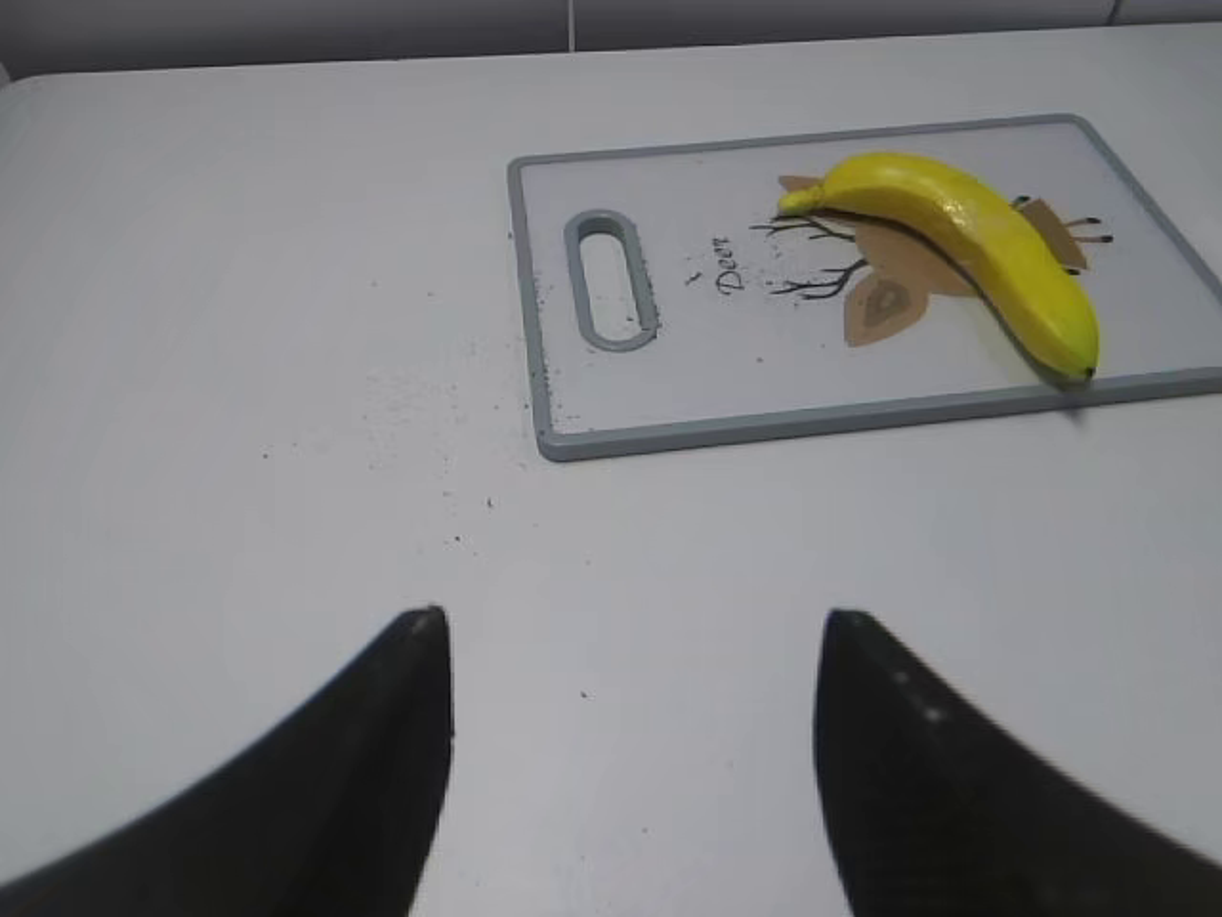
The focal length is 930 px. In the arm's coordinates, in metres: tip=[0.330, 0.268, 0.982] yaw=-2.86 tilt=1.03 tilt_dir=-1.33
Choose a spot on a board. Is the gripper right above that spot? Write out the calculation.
Board: at (766, 329)
Where the gripper would land: below the image
Error right in the image ≈ 0.085 m
Error up in the image ≈ 0.284 m
Image right, in the arm's axes = (cos(yaw), sin(yaw)) = (cos(-2.86), sin(-2.86)) = (-0.961, -0.278)
Image up, in the arm's axes = (-sin(yaw), cos(yaw)) = (0.278, -0.961)
Move = error right · image right + error up · image up = 0.085 · (-0.961, -0.278) + 0.284 · (0.278, -0.961) = (-0.003, -0.297) m
Goal = tip + move = (0.330, 0.268) + (-0.003, -0.297) = (0.327, -0.029) m
Length of the move = √((-0.003)² + (-0.297)²) = 0.297 m
Lined up (within 0.02 m)? 0.297 ≥ 0.02, so no
